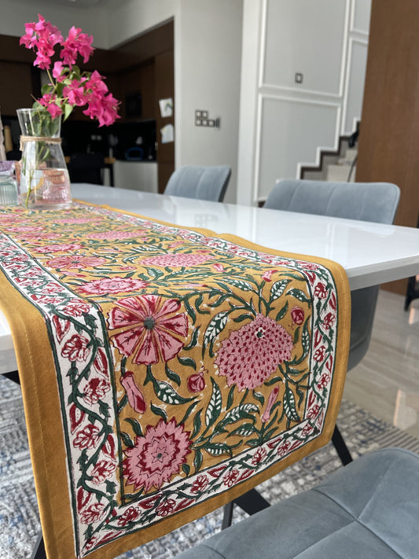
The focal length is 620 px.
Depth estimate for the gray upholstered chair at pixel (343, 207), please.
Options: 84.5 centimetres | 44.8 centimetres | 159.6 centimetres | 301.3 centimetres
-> 159.6 centimetres
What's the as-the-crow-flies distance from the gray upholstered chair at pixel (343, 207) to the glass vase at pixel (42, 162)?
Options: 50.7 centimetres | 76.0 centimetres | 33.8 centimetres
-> 76.0 centimetres
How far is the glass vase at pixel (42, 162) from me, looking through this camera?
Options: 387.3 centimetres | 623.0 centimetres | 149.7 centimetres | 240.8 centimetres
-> 149.7 centimetres
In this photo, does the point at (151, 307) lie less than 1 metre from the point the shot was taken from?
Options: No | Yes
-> Yes
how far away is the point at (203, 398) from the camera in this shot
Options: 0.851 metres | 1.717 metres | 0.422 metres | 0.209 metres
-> 0.851 metres
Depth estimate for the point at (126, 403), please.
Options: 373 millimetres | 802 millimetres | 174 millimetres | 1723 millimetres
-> 802 millimetres
